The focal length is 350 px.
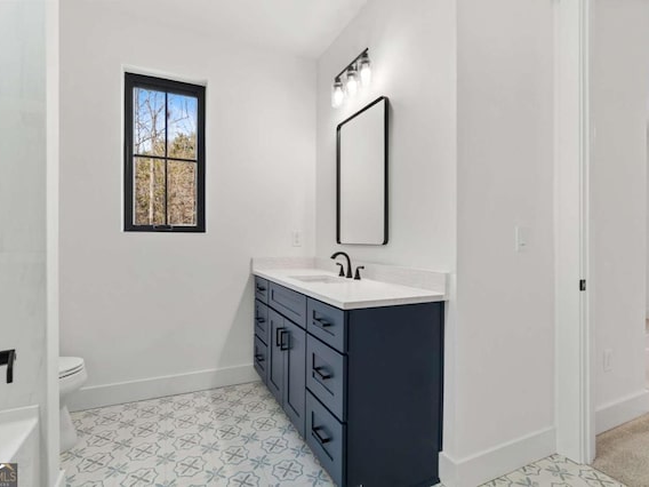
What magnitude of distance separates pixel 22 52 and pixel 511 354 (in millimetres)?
2351

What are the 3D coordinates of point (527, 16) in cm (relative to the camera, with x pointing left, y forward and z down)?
(-100, 176, -112)

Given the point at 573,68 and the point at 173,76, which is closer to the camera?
the point at 573,68

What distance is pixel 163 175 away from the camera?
8.23 ft

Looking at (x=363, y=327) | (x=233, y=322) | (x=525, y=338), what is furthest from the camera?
(x=233, y=322)

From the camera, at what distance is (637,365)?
217 cm

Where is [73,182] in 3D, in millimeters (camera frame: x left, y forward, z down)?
(1596, 2159, -388)

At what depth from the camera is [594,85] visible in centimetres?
185

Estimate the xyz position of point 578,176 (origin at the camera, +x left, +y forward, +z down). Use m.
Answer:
(-1.23, 1.74, -0.32)

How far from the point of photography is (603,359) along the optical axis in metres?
2.01

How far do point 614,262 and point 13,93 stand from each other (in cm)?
294

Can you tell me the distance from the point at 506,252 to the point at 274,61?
2.23m

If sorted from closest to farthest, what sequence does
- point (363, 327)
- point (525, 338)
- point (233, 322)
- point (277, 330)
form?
point (363, 327) → point (525, 338) → point (277, 330) → point (233, 322)

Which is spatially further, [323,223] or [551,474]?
[323,223]

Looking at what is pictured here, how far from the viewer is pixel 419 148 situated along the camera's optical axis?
1.77 metres

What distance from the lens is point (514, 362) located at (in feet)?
5.58

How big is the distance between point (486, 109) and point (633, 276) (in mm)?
1454

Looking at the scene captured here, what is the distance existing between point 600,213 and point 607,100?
65 centimetres

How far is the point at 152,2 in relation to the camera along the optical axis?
7.16ft

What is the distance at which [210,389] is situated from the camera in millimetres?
2510

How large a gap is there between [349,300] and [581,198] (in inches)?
50.1

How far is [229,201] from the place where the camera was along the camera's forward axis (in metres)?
2.59

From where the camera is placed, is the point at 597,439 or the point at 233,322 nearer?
the point at 597,439
